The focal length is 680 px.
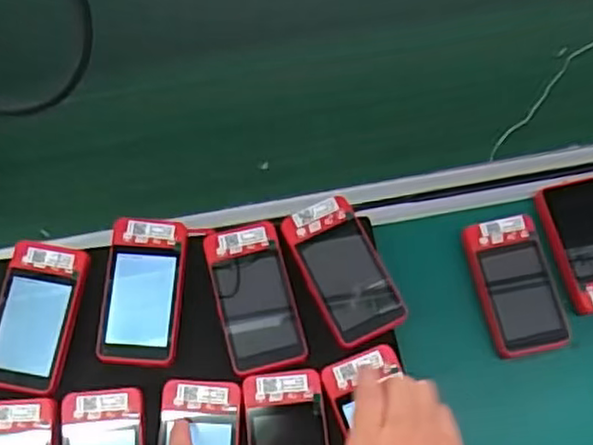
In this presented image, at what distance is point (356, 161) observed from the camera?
0.698 m

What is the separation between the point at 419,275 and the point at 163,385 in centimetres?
24.4

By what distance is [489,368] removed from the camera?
23.93 inches

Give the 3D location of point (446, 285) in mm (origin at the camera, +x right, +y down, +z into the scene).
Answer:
(134, 57, 619)

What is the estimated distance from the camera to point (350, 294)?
1.849 feet

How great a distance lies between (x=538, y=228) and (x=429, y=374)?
0.541ft

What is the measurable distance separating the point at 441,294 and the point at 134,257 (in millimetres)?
272

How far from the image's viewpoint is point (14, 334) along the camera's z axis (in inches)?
21.40

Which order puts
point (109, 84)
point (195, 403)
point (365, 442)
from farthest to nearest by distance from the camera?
point (109, 84) → point (195, 403) → point (365, 442)

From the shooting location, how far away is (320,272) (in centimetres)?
56.8

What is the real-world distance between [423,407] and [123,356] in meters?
0.239

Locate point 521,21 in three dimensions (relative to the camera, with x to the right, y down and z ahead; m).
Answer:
(0.228, -0.203, 0.703)

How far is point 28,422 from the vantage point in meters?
0.524

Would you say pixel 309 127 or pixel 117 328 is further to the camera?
pixel 309 127

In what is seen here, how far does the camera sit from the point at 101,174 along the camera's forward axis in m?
0.688

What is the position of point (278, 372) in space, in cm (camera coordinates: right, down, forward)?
(-1.4, 11.9, 54.2)

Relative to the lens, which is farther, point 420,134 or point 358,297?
point 420,134

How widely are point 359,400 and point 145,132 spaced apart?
0.353 m

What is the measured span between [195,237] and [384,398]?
218 mm

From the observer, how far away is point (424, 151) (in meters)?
0.711

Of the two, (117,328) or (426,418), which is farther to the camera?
(117,328)

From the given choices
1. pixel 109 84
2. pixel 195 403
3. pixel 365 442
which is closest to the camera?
pixel 365 442

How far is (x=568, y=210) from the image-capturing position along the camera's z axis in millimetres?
638
